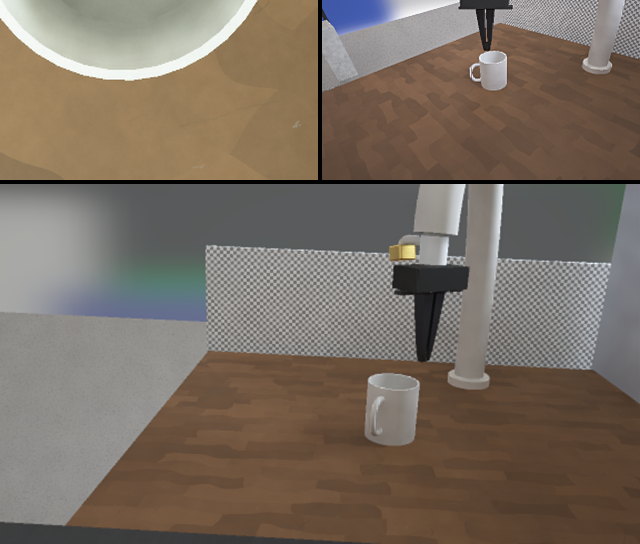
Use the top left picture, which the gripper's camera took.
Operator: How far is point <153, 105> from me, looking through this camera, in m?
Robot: approximately 0.306m
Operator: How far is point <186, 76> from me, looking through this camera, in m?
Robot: approximately 0.304m
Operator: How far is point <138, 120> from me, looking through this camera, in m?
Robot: approximately 0.308m
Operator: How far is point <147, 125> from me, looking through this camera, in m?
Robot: approximately 0.309m
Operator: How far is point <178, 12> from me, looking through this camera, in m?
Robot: approximately 0.277m
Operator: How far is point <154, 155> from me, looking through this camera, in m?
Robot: approximately 0.312m
